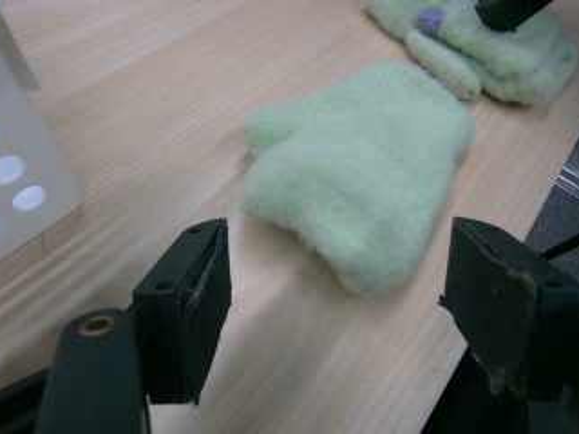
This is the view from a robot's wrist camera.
Q: How far does the camera sit from the point at column 500, row 136?
A: About 19.6 cm
Q: How far does the camera sit from the decorated mitten at pixel column 485, row 49?
A: About 19.4 cm
Q: How far does the camera sit from the point at column 465, row 302?
A: About 9.0 cm
Q: How far does the camera sit from the point at column 216, row 183?
A: About 16.1 cm
Q: How far does the camera sit from the point at column 185, row 84?
A: About 18.7 cm
Q: How far does the camera sit from the point at column 138, row 67?
A: About 18.8 cm
Q: What distance is the point at column 312, row 279 from the camera at?
A: About 14.6 cm
